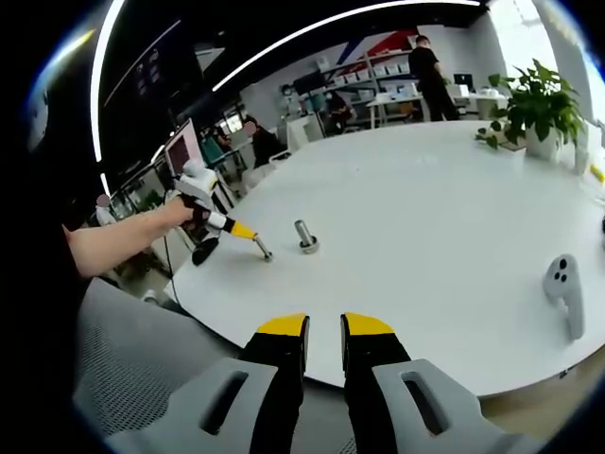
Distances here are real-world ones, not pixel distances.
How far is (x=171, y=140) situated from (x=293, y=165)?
2.111 ft

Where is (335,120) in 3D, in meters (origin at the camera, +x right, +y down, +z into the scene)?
(0.491, -2.597, 4.409)

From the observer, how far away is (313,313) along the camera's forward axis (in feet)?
0.901

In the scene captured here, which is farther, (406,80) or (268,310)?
(406,80)

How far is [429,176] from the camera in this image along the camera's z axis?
1.496 feet

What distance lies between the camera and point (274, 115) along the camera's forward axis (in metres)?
4.990

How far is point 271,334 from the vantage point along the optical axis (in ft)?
0.274

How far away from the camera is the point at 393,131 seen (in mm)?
902

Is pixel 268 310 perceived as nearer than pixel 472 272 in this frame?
No

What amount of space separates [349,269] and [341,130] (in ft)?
15.941

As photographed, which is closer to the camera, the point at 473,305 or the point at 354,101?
the point at 473,305

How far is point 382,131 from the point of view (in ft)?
3.126

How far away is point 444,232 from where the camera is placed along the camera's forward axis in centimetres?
29.9

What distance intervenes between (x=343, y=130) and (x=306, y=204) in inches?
181.18

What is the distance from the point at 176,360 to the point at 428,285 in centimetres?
40.1

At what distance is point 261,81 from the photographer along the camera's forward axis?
14.799 ft

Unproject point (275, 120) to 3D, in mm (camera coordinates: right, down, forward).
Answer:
(-1129, -3008, 5044)

